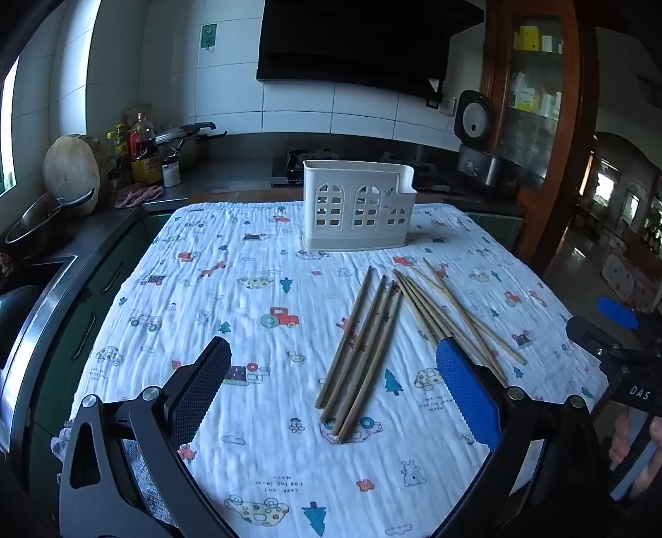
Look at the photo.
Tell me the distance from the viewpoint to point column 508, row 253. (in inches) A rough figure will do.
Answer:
It's roughly 20 in from the lens.
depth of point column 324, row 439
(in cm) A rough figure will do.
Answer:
Estimated at 19 cm.
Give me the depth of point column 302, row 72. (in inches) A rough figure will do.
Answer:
I'd estimate 34 in.
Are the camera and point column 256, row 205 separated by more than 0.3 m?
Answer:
Yes
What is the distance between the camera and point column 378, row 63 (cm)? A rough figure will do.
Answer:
I'd estimate 86 cm.
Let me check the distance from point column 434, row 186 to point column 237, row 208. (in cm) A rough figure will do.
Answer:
76 cm or so.
